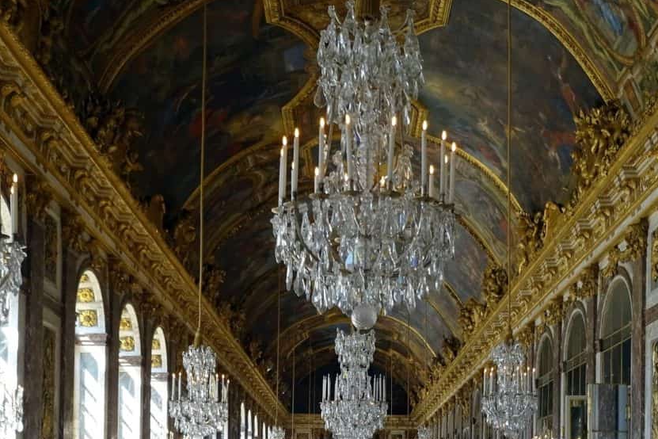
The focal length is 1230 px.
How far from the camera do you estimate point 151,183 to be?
25.9 metres

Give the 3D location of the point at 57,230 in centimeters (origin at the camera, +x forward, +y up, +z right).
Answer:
(1824, -16, -400)

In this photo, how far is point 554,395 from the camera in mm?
26143

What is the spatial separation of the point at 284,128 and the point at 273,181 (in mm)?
4274

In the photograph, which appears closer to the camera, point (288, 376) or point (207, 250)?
point (207, 250)

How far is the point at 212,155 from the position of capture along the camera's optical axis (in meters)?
28.6

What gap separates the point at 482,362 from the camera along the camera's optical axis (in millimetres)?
38562

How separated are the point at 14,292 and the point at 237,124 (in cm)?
1928

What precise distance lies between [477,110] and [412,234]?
15.9m

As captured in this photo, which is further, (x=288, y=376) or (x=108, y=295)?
(x=288, y=376)

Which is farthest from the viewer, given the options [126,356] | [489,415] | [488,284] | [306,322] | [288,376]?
[288,376]

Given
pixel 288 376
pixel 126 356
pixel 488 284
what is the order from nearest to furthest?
pixel 126 356, pixel 488 284, pixel 288 376

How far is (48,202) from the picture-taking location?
17.2m

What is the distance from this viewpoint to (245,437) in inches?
1969

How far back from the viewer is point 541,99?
75.8ft

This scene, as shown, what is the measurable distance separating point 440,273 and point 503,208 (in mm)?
19282

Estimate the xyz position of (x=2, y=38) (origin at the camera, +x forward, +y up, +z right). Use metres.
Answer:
(13.60, 1.98, -3.57)

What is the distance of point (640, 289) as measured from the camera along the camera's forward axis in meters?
18.8

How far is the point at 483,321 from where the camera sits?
3586 centimetres

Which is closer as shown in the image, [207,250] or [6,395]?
[6,395]

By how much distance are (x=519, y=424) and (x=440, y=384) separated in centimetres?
3636

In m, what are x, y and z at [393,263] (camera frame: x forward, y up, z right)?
(10.39, -0.37, 0.55)

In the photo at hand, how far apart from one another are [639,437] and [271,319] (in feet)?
112
